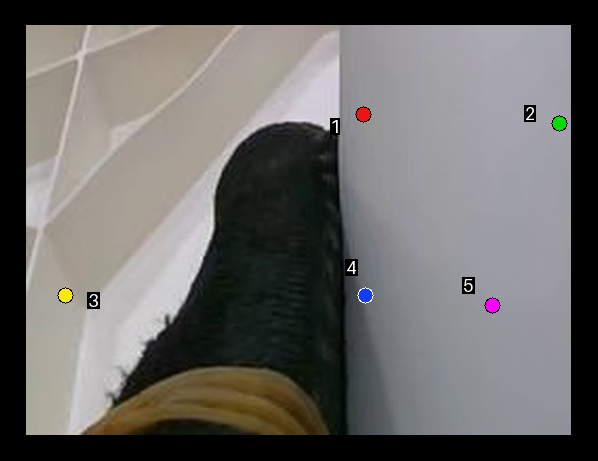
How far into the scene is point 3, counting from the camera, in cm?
23.6 cm from the camera.
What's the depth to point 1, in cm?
Maybe 7.9 cm.
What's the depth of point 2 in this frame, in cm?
The camera is 7.1 cm from point 2.
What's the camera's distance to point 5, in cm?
The depth is 6.9 cm.
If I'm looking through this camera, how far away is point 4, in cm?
The depth is 7.5 cm.
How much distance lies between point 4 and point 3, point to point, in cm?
Approximately 17.4 cm.
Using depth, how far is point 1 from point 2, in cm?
My estimate is 1.8 cm.
